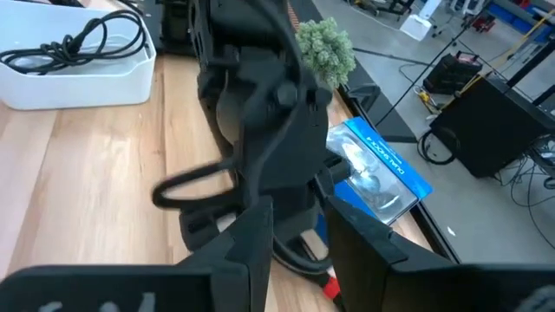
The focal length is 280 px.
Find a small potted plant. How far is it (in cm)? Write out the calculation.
Pixel: (324, 43)
Opposite edges: (318, 23), (339, 85)
Size in the image = √((339 - 318)² + (85 - 23)²) = 65 px
Real size ≈ 12.8 cm
Depth = focal length · real size / size in the image = 280 · 12.8 / 65 = 55.1 cm
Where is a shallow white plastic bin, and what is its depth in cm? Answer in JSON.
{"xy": [105, 82], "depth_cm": 37.9}
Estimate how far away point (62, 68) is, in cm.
39.9
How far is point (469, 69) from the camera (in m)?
2.868
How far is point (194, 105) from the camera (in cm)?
48.1
